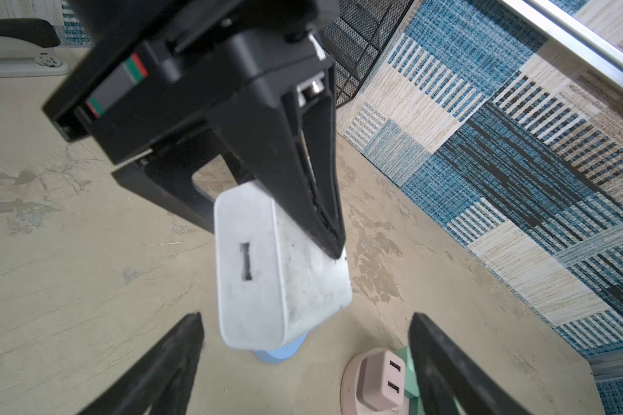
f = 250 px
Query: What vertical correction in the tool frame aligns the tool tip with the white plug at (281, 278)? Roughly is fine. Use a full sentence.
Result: The vertical component of the white plug at (281, 278)'s offset from the gripper axis, in the wrist image, is 23 millimetres up.
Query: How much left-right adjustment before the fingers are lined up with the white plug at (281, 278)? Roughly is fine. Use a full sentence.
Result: Measured sideways from the fingers, the position of the white plug at (281, 278) is 9 millimetres left.
